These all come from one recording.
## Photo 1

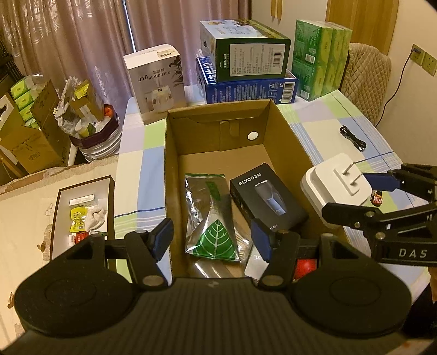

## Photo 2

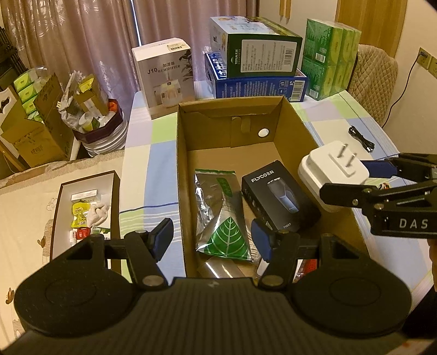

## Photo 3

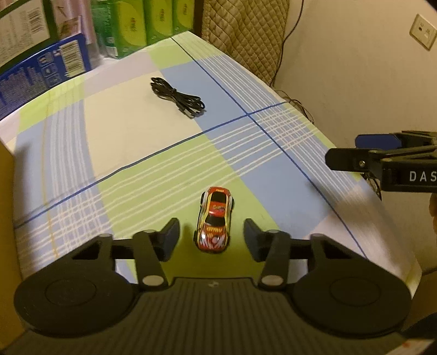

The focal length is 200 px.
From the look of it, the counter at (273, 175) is 234mm from the camera.
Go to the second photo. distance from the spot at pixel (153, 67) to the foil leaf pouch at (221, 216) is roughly 368mm
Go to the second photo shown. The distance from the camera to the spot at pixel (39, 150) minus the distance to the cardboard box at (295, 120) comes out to 418mm.
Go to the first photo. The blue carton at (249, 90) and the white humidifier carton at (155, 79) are 258mm apart.
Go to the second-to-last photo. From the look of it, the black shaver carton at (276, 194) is 305mm from the camera.
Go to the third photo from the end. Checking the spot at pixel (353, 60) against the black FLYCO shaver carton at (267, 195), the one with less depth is the black FLYCO shaver carton at (267, 195).
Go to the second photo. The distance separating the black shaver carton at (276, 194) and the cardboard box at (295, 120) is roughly 143mm.
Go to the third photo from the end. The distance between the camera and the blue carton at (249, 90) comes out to 532mm.
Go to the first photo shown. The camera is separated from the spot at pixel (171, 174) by 322mm.
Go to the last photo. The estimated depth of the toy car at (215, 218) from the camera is 179mm.
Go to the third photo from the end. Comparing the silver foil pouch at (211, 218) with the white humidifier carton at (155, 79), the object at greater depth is the white humidifier carton.
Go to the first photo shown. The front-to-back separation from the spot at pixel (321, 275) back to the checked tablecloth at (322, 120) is 486mm.
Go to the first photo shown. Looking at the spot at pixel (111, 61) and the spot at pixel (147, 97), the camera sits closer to the spot at pixel (147, 97).
